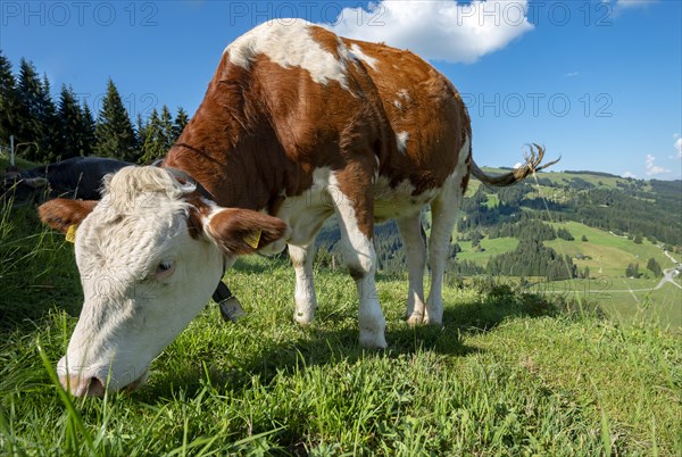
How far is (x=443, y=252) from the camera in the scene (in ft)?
17.7

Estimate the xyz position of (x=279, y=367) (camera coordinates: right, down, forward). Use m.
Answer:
(-0.42, 0.94, 2.81)

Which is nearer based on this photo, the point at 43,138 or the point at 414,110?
the point at 414,110

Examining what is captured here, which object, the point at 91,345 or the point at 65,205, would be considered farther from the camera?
the point at 65,205

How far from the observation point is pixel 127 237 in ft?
7.01

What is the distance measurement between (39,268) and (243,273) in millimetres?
3415

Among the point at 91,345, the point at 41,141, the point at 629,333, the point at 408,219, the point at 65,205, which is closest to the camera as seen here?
the point at 91,345

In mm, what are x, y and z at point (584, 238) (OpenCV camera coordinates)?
(42396, 1680, 72625)

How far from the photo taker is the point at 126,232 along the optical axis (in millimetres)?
2141

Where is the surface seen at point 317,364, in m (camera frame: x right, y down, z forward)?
(-0.15, 0.89, 2.75)

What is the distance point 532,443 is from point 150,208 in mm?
2291

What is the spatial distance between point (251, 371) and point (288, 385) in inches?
14.8

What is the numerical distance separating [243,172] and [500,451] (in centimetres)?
239

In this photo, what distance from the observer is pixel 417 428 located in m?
2.09

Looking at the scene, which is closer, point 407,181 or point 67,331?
point 67,331

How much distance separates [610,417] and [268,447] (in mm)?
1954

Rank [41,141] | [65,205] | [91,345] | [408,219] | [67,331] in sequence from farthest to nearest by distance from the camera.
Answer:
[41,141], [408,219], [67,331], [65,205], [91,345]

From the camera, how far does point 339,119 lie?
11.2 feet

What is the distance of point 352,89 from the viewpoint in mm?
3598

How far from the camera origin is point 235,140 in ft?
10.2

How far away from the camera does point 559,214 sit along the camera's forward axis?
4234 mm

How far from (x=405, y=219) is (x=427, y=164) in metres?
1.54

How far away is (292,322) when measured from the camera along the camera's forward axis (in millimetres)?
4141
